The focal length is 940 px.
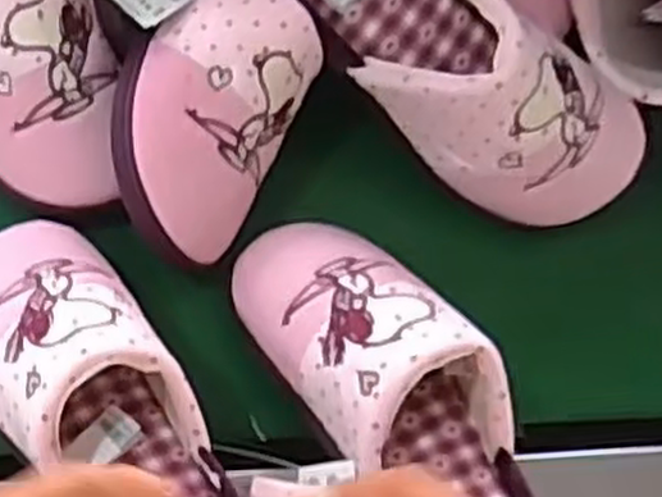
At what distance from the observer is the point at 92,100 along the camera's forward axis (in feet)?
1.69

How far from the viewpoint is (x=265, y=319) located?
0.51 metres

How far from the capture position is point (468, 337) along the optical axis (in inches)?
18.49

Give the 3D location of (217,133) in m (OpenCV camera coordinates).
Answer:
(-0.062, -0.060, 0.502)

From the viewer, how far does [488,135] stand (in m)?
0.54

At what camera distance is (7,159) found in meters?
0.51

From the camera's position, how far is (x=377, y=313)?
1.588 ft

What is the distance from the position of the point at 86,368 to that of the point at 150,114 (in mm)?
146

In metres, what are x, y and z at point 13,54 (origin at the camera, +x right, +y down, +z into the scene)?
(-0.171, -0.107, 0.496)

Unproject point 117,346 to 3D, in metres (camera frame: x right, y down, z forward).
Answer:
(-0.097, 0.044, 0.419)

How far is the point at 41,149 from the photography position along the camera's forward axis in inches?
20.09

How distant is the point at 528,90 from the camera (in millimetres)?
524

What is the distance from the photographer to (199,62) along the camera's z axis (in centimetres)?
50.1
